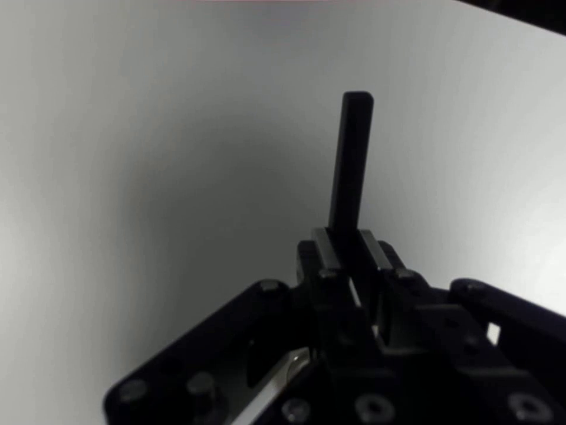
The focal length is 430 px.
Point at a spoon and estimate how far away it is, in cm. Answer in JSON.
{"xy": [351, 159], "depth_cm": 15.7}
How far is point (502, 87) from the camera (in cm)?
27.5
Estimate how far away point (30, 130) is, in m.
0.349
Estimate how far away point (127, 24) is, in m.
0.333
